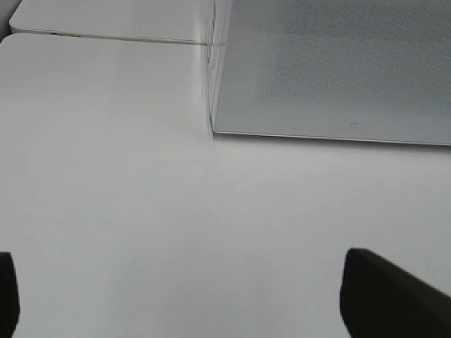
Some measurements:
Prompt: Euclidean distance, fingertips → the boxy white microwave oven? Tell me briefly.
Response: About 38.2 centimeters straight-line.

